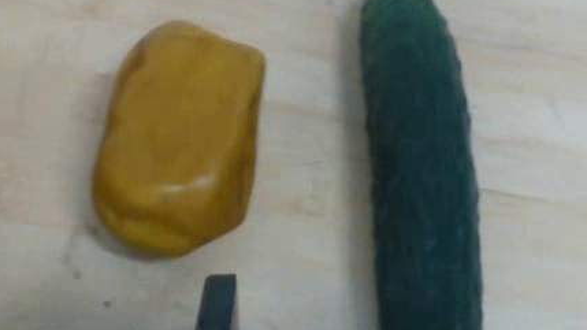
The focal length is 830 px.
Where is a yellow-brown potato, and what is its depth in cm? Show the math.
Position in the image: (178, 141)
Opposite edges: (156, 254), (206, 30)
Size in pixels = √((206 - 156)² + (254 - 30)²) = 230 px
True size ≈ 8.6 cm
Depth = focal length · true size / size in pixels = 830 · 8.6 / 230 = 31.0 cm
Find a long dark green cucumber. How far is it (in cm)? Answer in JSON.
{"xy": [424, 189], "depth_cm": 29.7}
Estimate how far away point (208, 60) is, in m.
0.30
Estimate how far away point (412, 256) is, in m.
0.29
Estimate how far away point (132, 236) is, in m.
0.28
